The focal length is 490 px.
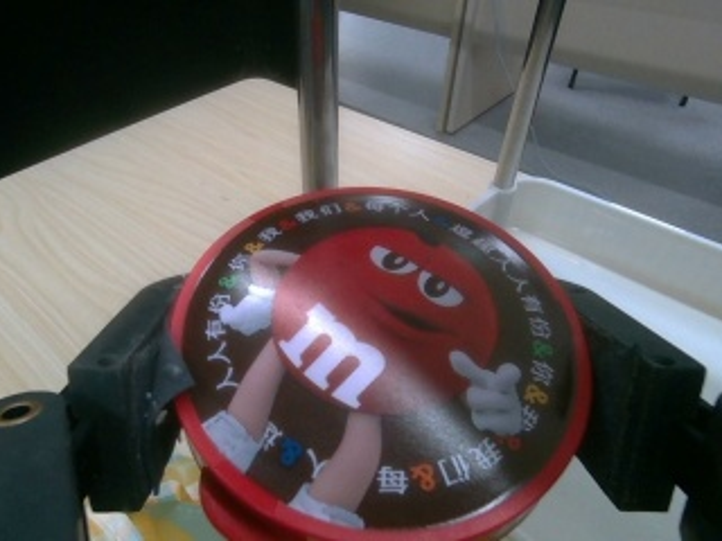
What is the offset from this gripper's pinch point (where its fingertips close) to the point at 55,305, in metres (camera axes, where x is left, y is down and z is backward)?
(0.212, 0.018, -0.210)

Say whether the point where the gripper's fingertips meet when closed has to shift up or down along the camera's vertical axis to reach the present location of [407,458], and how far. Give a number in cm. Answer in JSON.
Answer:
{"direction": "down", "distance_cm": 1.9}

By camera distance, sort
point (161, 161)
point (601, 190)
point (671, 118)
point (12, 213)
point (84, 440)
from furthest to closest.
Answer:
point (671, 118) → point (601, 190) → point (161, 161) → point (12, 213) → point (84, 440)

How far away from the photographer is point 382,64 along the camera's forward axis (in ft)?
7.628

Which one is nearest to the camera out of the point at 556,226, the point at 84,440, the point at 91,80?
the point at 84,440

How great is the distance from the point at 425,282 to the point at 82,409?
56mm

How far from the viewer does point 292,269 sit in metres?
0.085

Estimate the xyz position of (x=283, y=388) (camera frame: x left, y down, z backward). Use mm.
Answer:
(12, 17, -71)

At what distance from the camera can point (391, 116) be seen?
1.940 metres

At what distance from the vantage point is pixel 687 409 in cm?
7.3

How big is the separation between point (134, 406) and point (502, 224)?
0.305m

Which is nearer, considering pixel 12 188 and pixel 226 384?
pixel 226 384

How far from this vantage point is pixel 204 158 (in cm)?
46.9

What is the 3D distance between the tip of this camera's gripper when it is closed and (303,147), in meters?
0.064

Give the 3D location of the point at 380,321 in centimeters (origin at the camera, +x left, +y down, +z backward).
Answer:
(-0.3, 0.8, -8.0)

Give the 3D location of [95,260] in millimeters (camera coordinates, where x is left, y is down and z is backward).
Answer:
(203, -8, -357)

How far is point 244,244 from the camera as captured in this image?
0.285 feet

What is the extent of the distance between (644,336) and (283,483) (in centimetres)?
5.8

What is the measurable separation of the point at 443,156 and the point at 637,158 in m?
1.658

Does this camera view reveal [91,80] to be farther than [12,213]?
Yes

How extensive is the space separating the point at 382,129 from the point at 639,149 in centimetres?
171.7

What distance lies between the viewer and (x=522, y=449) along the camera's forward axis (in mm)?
70

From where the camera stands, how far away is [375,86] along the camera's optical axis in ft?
6.999

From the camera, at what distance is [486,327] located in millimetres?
82

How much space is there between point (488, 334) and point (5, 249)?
0.412m

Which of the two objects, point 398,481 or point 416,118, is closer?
point 398,481

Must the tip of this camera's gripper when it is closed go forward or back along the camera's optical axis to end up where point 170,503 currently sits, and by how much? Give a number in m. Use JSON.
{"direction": "forward", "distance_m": 0.100}
